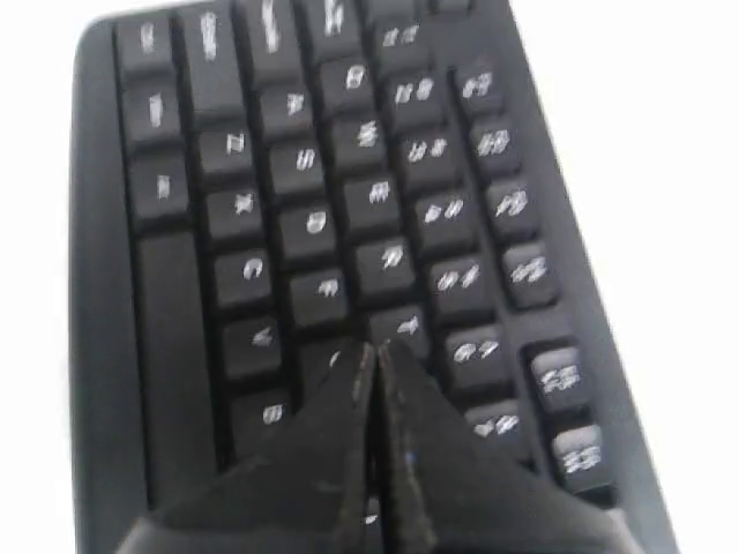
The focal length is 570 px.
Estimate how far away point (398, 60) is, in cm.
16.8
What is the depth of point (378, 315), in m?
0.147
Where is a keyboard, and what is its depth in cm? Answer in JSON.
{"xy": [308, 176], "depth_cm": 15.8}
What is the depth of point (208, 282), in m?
0.151
